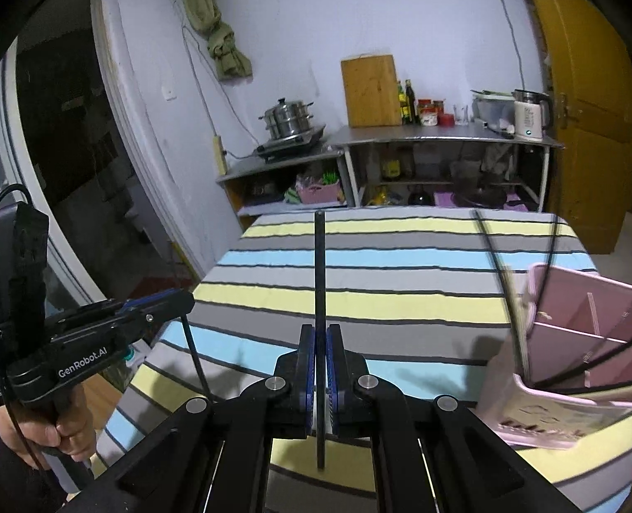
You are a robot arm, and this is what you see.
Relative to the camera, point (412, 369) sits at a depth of 243 mm.
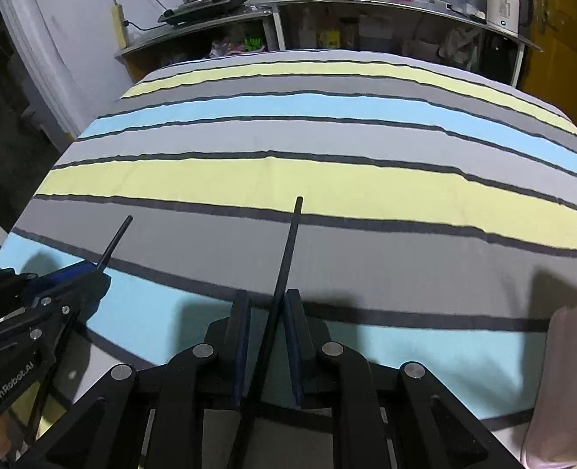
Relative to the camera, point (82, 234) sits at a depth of 166 mm.
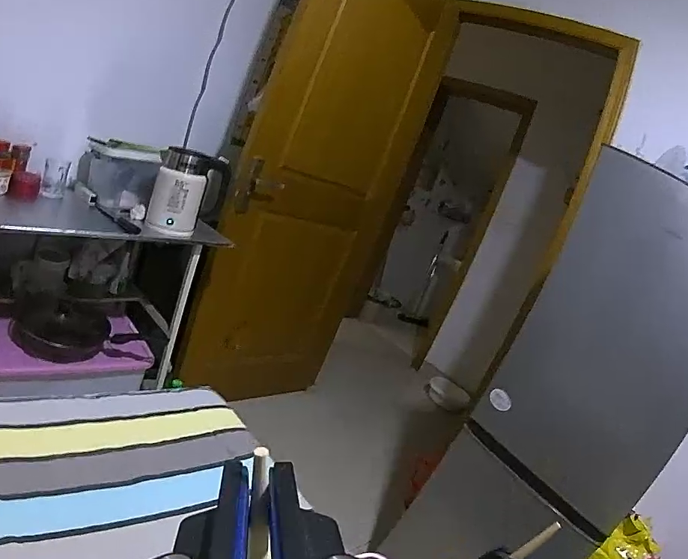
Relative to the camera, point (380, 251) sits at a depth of 3485 mm.
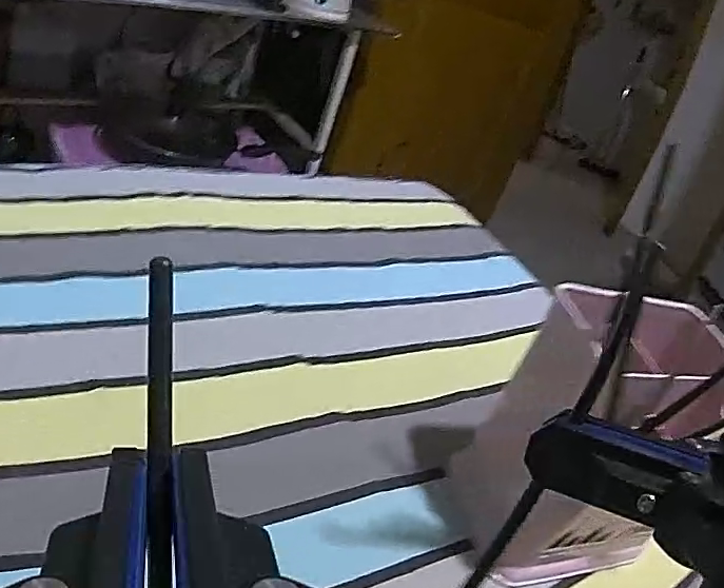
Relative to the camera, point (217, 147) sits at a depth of 1384 mm.
